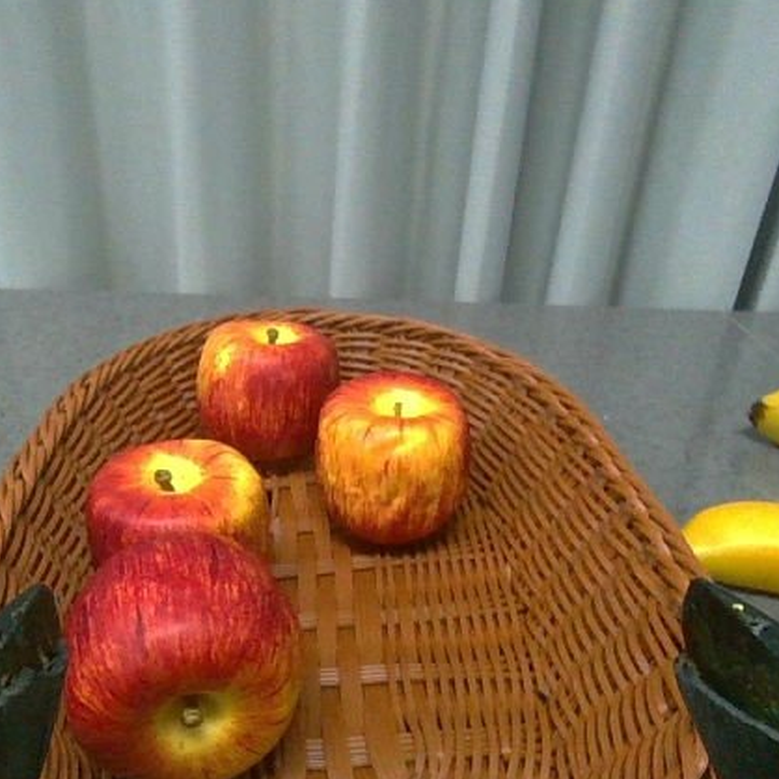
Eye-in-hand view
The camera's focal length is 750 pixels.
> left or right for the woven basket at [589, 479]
Right.
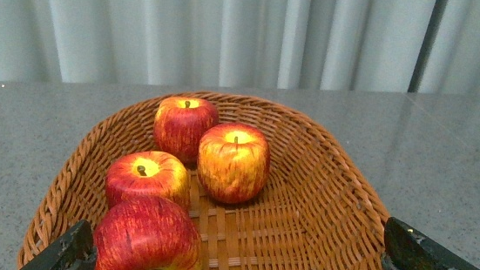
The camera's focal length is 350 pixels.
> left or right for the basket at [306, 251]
Right.
